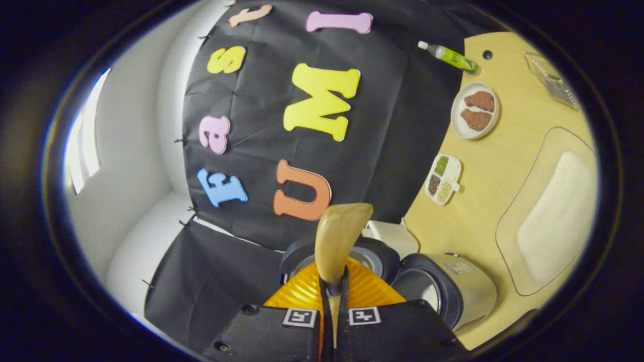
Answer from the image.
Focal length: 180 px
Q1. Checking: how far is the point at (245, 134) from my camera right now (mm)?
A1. 809 mm

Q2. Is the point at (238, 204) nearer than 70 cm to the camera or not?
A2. No

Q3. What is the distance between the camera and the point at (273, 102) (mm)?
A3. 727 mm

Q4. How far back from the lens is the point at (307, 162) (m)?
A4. 0.80 m

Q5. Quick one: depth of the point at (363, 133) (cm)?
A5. 70 cm

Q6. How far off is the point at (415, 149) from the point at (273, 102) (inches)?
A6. 26 in

